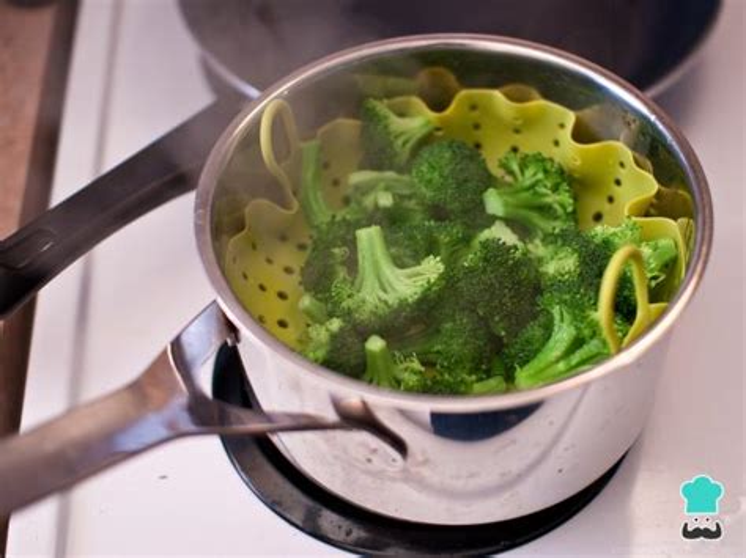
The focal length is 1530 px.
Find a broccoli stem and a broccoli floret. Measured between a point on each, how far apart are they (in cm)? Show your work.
Broccoli stem: at (567, 365), depth ≈ 56.6 cm
Broccoli floret: at (383, 283), depth ≈ 60.3 cm
Gap across the image ≈ 7.4 cm
Depth gap = 60.3 − 56.6 = 3.7 cm
Distance = √(gap across the image² + depth gap²) = √(7.4² + 3.7²) = 8.3 cm
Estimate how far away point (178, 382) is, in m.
0.523
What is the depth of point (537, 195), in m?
0.632
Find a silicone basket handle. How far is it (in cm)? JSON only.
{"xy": [613, 294], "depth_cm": 54.8}
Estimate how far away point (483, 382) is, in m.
0.578
